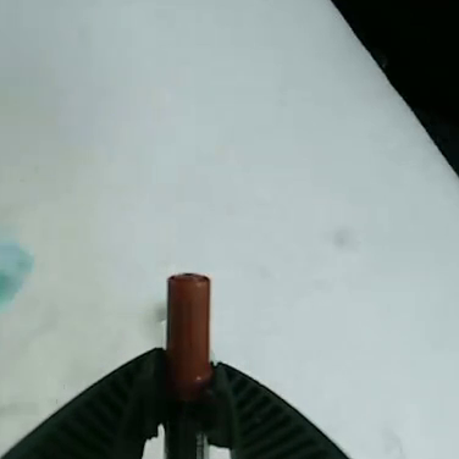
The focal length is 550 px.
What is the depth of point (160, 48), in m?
0.33
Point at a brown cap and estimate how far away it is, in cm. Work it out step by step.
Position in the image: (188, 343)
Edge pixels: (187, 273), (189, 400)
Size in the image = sqrt((189 - 187)^2 + (400 - 273)^2) = 127 px
Physical size: about 2.9 cm
Distance = focal length * physical size / size in the image = 550 * 2.9 / 127 = 12.6 cm
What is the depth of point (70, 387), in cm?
29.6
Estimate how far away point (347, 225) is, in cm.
35.5
